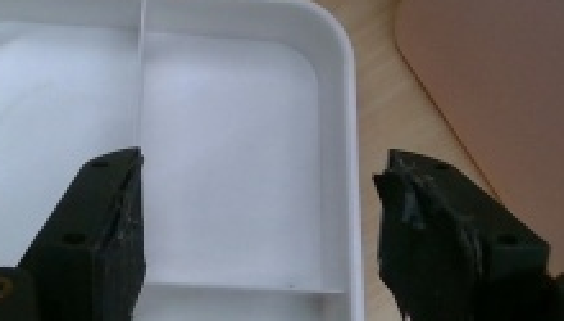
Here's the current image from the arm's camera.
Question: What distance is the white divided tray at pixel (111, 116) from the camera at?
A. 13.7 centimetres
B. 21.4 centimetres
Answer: B

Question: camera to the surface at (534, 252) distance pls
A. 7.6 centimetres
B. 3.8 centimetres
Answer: A

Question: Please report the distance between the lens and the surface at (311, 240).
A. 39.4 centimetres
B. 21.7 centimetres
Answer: B

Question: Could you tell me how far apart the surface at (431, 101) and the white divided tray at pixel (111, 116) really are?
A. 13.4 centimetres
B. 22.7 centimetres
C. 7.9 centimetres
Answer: A

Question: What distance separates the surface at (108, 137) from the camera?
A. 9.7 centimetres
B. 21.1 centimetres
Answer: B

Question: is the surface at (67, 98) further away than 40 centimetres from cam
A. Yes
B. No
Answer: B

